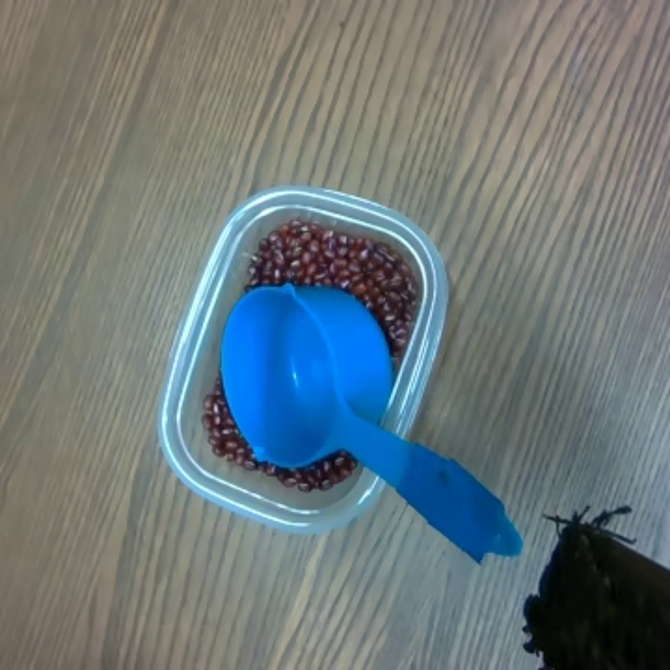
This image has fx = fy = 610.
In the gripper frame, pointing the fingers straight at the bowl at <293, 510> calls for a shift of 0.01 m right and 0.13 m down.
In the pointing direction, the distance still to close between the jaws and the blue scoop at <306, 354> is 0.20 m.
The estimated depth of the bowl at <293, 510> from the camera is 0.30 m.
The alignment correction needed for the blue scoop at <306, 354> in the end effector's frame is 0.02 m right and 0.07 m down.
